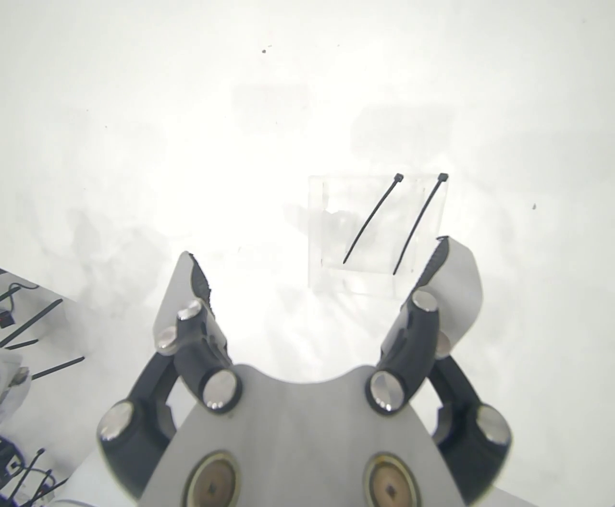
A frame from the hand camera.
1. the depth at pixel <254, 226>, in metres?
It's roughly 0.222 metres from the lens.
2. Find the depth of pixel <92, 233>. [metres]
It's about 0.285 metres away.
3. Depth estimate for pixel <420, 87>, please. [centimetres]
It's roughly 15.6 centimetres from the lens.
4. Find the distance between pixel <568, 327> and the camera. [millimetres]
Around 173 millimetres.
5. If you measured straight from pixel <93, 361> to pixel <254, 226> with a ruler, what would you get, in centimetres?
About 235.8 centimetres.
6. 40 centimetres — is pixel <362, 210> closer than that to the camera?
Yep
